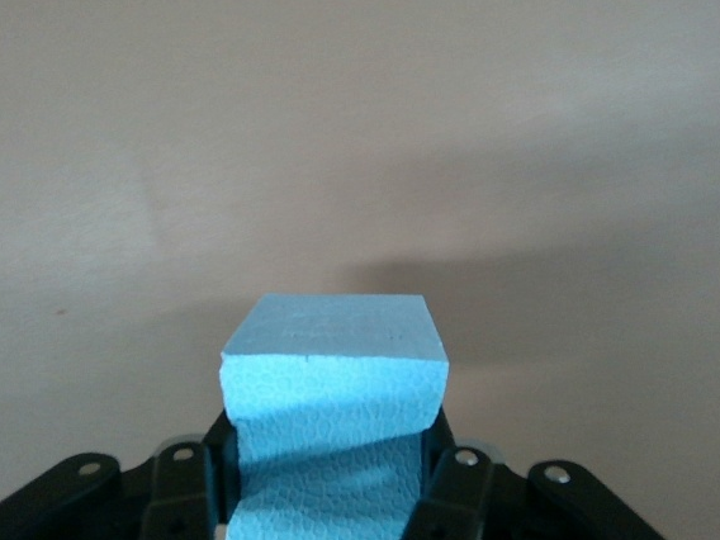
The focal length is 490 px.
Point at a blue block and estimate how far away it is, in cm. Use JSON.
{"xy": [334, 379], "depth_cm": 12.6}
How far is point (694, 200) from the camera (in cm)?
26.3
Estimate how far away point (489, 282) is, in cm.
26.2
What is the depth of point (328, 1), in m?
0.247
